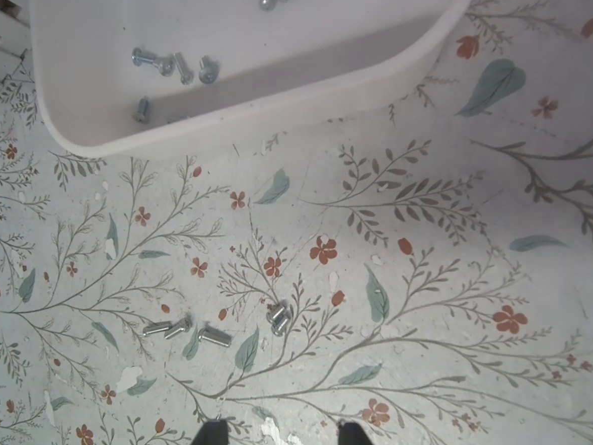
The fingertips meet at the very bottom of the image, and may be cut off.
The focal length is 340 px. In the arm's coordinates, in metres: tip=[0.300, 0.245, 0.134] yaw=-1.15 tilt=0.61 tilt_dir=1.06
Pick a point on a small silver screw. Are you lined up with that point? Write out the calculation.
Small silver screw: pixel (209, 69)
Going straight down, the gripper lands at: (358, 340)
Offset right in the picture ≈ -0.098 m
Offset up in the picture ≈ 0.168 m
Picture right, in the arm's axes = (cos(yaw), sin(yaw)) = (cos(-1.15), sin(-1.15)) = (0.408, -0.913)
Picture up, in the arm's axes = (-sin(yaw), cos(yaw)) = (0.913, 0.408)
Move = offset right × picture right + offset up × picture up = -0.098 × (0.408, -0.913) + 0.168 × (0.913, 0.408) = (0.113, 0.158) m
Target = tip + move = (0.300, 0.245) + (0.113, 0.158) = (0.413, 0.403) m
Length of the move = √(0.113² + 0.158²) = 0.194 m
Lined up (within 0.02 m)? 0.194 ≥ 0.02, so no
